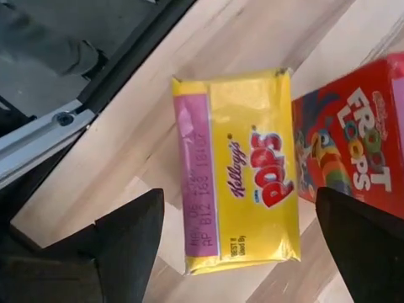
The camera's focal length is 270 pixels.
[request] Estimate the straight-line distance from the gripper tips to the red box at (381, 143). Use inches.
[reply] 2.3 inches
